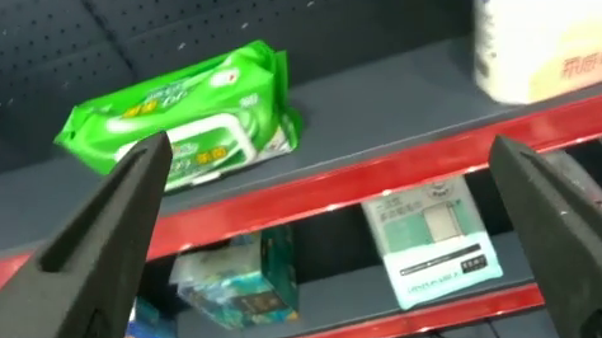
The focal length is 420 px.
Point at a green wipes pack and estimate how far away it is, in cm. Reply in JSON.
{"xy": [216, 102], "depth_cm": 35.2}
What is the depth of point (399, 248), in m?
0.681
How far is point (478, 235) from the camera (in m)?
0.678
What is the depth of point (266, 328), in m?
0.717
